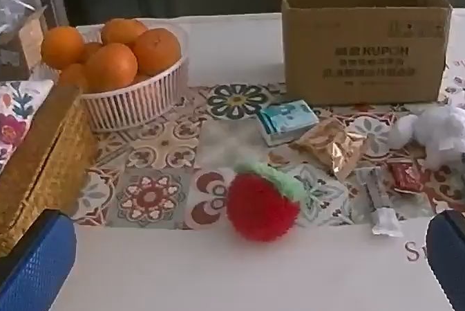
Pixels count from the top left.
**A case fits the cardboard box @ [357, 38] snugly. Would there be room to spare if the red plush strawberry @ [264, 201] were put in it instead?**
yes

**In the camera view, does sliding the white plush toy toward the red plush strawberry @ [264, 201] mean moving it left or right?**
left

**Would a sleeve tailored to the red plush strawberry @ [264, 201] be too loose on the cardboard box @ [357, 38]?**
no

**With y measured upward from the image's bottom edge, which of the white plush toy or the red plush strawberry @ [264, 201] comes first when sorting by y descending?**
the white plush toy

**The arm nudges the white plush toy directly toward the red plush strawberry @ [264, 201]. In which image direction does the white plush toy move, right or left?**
left

